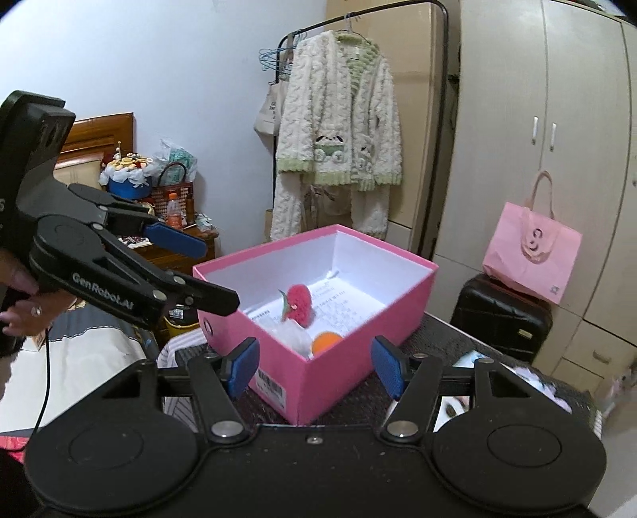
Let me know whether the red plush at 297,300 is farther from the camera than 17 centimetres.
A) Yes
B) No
A

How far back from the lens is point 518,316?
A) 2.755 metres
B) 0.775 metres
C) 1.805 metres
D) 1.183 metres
B

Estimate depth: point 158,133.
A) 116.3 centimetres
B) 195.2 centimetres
A

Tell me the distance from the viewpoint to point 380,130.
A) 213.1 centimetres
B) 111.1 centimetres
B

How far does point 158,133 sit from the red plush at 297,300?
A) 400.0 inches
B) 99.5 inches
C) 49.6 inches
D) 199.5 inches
C

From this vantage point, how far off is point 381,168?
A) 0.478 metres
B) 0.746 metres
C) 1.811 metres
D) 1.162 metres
D

